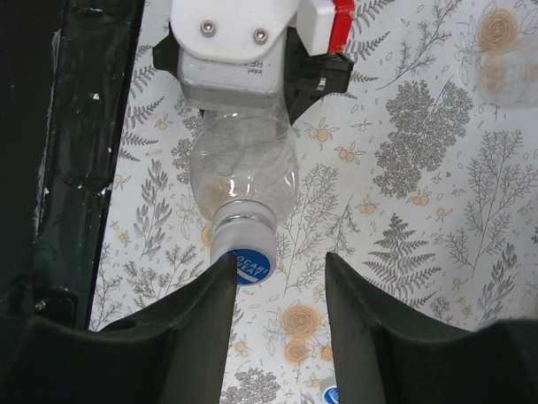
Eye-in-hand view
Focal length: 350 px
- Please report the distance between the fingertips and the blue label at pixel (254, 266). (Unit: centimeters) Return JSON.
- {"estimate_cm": 1.3}
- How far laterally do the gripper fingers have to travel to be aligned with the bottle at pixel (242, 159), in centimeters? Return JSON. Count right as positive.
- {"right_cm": -2.0}
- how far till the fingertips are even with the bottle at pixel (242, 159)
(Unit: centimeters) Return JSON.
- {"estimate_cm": 5.6}
